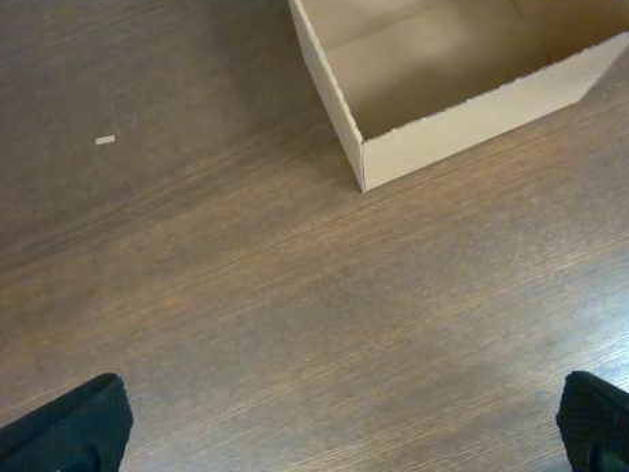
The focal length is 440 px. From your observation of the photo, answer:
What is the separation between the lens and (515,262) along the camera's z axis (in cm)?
33.5

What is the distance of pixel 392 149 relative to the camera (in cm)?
28.3

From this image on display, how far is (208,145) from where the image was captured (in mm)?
387

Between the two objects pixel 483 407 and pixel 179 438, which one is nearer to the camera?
pixel 483 407

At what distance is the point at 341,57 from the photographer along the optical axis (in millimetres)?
383

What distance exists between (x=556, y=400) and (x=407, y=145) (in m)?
0.22

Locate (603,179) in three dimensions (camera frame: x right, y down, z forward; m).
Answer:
(0.232, -0.046, 0.336)

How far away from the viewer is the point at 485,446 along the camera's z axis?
1.038 feet

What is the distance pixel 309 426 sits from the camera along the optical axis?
337mm

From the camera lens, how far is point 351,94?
0.38 metres

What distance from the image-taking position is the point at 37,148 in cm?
40.8

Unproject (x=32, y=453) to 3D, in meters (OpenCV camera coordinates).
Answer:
(-0.043, 0.033, 0.070)

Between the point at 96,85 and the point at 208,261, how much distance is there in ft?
0.64

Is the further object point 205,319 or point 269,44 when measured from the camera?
point 269,44

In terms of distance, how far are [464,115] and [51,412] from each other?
26.1 centimetres

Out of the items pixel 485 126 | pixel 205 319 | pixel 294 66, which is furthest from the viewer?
pixel 294 66

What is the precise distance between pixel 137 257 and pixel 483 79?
1.067ft

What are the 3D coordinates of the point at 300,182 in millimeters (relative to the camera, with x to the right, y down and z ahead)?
(-11, -45, 370)

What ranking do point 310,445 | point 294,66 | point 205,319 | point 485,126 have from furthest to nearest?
point 294,66 → point 205,319 → point 310,445 → point 485,126

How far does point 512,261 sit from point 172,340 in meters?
0.28

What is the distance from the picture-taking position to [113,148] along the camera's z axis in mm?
398

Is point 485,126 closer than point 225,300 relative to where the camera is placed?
Yes

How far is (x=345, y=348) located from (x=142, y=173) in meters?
0.23
